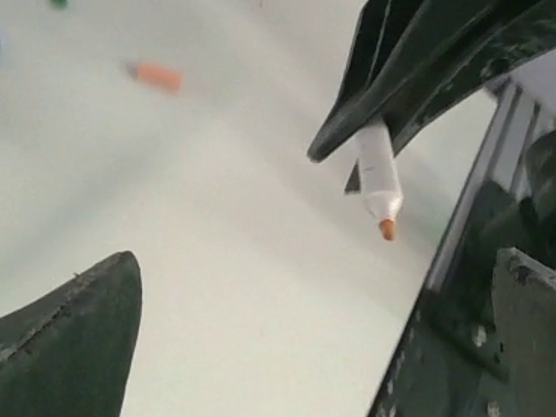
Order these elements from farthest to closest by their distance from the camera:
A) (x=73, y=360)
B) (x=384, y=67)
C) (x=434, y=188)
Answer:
(x=434, y=188), (x=384, y=67), (x=73, y=360)

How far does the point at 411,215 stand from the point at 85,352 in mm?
434

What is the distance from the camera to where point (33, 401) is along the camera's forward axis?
98 mm

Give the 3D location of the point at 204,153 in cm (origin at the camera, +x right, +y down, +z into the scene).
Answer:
(-5.0, -3.8, 45.3)

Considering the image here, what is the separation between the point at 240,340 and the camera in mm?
386

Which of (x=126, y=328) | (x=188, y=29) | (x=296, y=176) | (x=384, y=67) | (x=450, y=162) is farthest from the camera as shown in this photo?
(x=450, y=162)

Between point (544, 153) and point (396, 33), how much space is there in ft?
0.797

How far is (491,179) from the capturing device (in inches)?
23.54

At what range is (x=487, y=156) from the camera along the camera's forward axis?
0.631 metres

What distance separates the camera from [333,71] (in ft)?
1.917

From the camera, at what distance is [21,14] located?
44.3 cm

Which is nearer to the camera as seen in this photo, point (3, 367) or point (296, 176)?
point (3, 367)

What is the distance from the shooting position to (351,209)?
495mm

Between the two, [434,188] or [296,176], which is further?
[434,188]

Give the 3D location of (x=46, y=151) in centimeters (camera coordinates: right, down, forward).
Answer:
(-13.6, -3.4, 39.2)

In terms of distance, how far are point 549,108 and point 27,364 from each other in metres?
0.764

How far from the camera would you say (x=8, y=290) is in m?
0.338

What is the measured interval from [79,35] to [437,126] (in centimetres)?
33.8

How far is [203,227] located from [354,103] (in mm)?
182

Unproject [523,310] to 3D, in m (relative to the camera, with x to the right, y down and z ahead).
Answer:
(0.048, 0.020, 0.123)

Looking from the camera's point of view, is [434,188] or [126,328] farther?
[434,188]

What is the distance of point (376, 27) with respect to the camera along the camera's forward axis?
28.4cm
